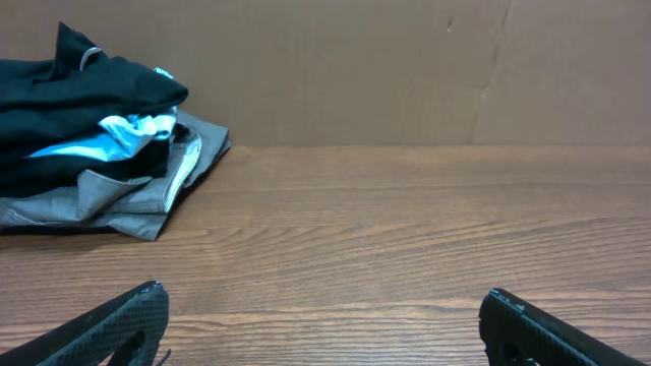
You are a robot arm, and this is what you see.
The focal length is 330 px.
To get my fingers lined up with the cloth at 112,145, which way and how far do I move sideways in m?
Answer:
Something like 0.22m left.
How far should the end effector advance along its axis to be level with the cloth at 112,145 in m?
Answer:
About 0.24m along the axis.
In order to align with the grey garment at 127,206, should the arm translate left or right?
Answer:
Pretty sure it's left.
